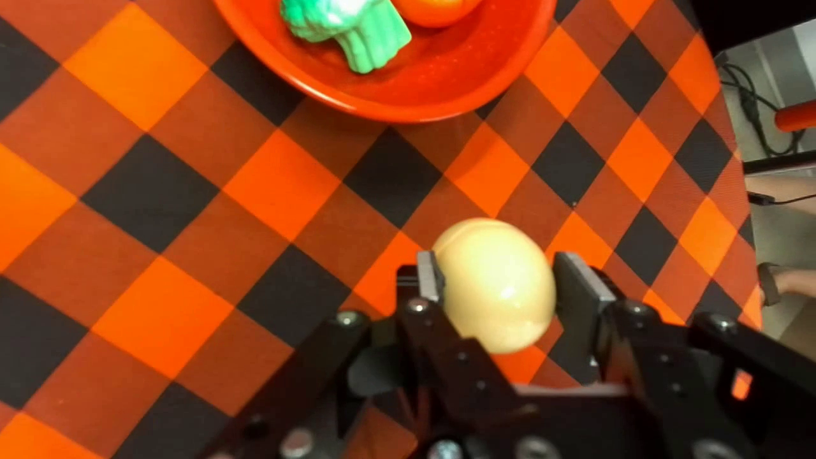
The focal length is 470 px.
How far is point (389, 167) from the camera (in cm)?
24.7
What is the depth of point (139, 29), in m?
0.208
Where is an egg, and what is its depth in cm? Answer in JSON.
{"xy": [497, 292], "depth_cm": 15.0}
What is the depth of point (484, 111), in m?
0.267
